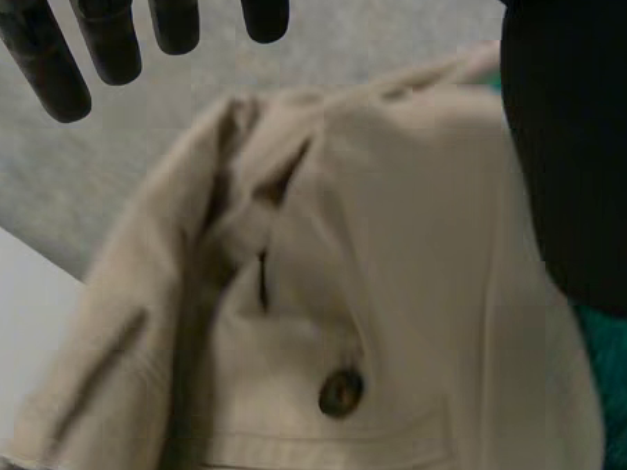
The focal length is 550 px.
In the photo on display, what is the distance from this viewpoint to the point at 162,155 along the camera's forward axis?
558mm

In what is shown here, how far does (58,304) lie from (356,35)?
0.405 m

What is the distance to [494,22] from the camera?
1.977ft

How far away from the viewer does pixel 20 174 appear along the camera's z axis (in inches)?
20.90

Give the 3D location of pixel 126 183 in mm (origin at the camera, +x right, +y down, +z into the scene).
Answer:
(-195, -54, 556)

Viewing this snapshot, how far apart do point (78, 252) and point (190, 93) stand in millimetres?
206

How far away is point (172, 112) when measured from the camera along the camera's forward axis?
1.803 feet

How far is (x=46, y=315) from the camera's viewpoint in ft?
1.632

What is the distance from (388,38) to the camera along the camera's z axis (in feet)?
1.905

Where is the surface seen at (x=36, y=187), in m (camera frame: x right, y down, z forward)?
(-0.282, -0.049, 0.537)

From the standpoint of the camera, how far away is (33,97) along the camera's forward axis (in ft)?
1.694

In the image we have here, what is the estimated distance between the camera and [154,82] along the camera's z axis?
53.8cm

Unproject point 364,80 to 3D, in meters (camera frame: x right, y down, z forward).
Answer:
(0.054, -0.164, 0.585)

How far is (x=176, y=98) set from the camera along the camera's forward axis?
54.7 cm
